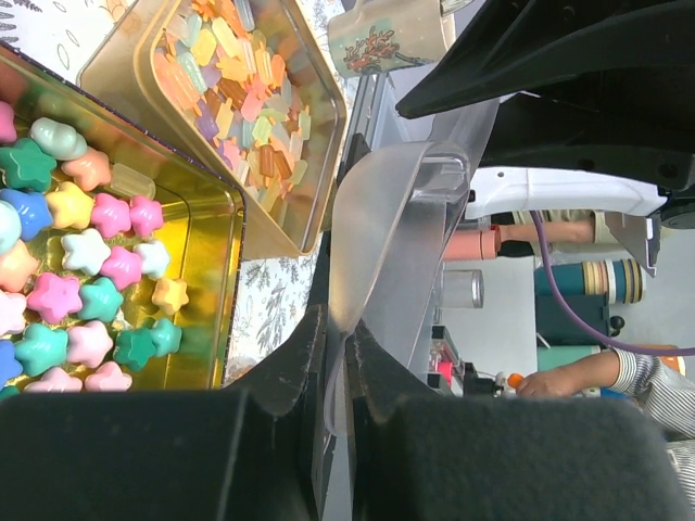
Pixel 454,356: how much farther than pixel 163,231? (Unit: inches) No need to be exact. 28 in
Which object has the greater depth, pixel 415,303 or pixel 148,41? Pixel 148,41
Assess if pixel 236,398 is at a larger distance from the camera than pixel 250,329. No
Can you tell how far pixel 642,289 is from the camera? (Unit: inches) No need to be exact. 90 in
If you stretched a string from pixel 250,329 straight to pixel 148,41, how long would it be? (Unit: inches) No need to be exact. 9 in
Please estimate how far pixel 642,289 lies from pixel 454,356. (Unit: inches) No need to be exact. 75 in
